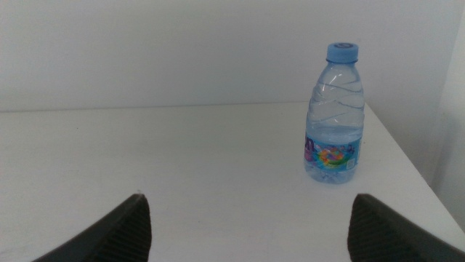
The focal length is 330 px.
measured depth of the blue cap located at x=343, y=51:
13in
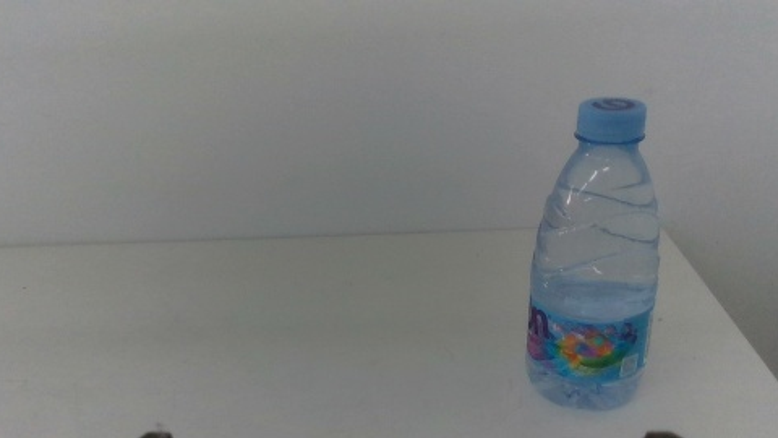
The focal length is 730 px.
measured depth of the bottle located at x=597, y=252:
14in
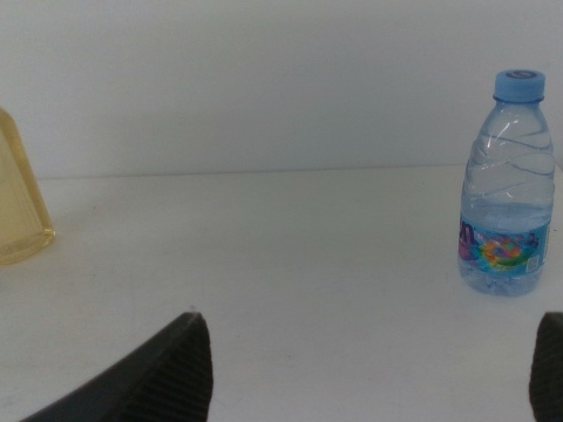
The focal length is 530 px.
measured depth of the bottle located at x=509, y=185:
14in
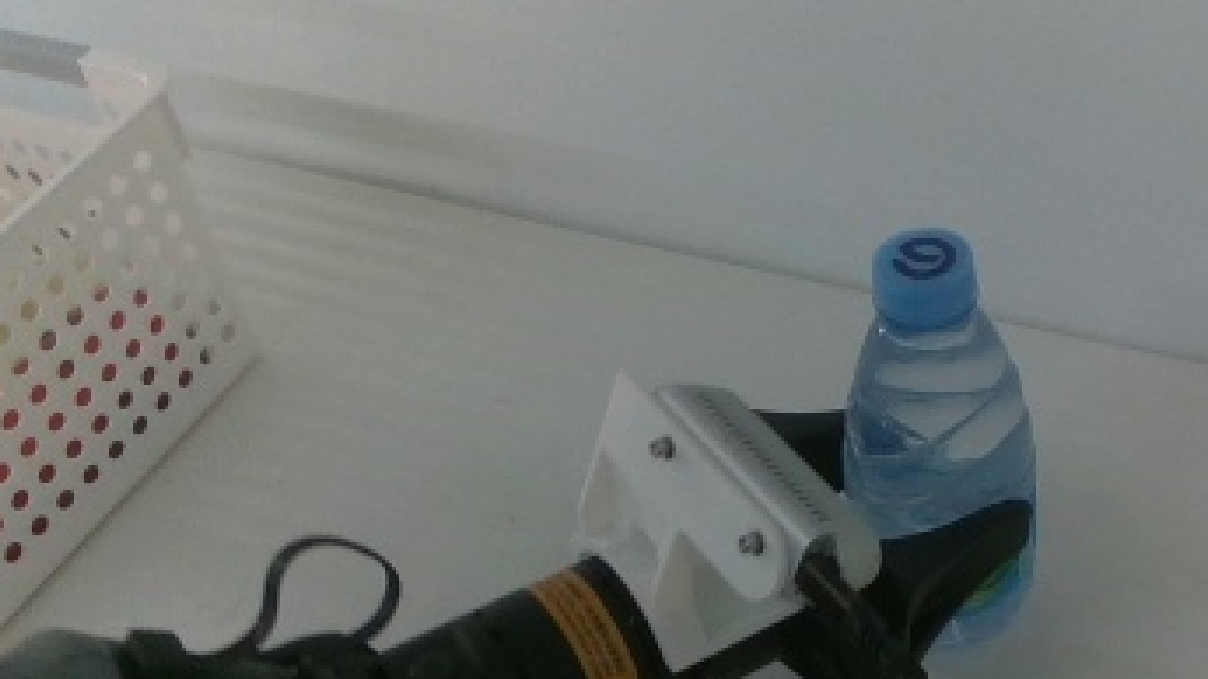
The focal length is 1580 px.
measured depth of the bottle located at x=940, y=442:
19in
